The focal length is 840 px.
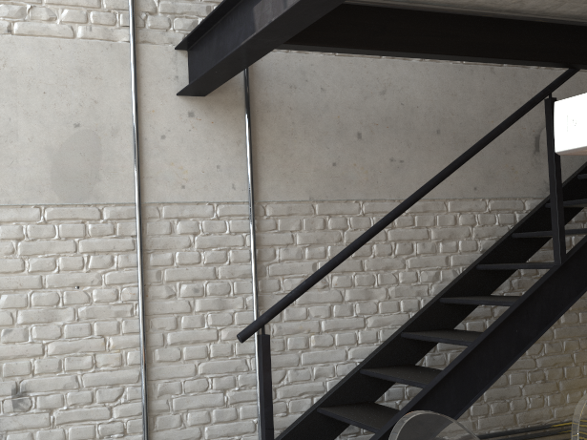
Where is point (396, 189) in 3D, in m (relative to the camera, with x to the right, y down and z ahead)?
(0.57, -0.17, 4.63)

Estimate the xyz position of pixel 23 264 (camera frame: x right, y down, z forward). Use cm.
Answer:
(-122, 20, 389)

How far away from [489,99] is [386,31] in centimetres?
162

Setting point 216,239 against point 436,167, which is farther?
point 436,167

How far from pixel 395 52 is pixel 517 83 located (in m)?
1.75

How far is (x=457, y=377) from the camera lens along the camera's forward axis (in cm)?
365

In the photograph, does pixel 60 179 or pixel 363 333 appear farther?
pixel 363 333

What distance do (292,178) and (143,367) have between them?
47.8 inches

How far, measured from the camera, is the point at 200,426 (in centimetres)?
415

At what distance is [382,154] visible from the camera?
462cm

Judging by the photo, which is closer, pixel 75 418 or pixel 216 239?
pixel 75 418

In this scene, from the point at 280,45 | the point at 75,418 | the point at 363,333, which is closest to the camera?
the point at 280,45

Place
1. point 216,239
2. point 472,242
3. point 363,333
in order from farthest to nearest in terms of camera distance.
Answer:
1. point 472,242
2. point 363,333
3. point 216,239

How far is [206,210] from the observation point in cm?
422

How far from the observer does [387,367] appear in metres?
4.23

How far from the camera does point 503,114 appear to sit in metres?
4.94

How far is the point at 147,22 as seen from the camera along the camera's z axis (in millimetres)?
4173

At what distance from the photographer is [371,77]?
4618 millimetres

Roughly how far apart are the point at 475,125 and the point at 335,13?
68.2 inches

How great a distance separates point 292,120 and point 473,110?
114 cm

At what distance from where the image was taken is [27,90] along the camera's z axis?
12.9ft

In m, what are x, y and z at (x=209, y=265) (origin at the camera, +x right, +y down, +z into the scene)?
(-0.42, 0.23, 4.22)

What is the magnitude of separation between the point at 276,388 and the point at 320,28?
1892mm
